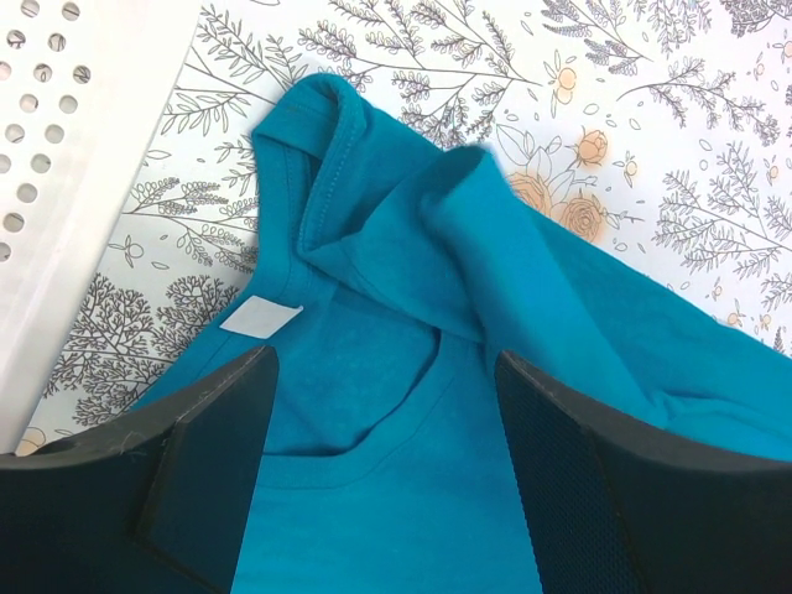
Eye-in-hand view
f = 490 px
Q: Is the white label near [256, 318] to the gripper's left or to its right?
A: Left
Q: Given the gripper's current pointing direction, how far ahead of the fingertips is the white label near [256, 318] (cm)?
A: 4.1cm
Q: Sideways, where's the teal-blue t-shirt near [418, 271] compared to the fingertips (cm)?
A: Right 1.5cm
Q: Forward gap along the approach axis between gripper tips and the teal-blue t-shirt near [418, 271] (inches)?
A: 2.6in
